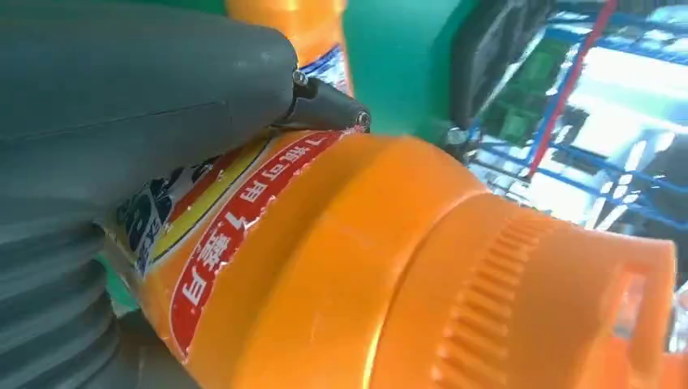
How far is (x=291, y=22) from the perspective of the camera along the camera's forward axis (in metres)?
0.220
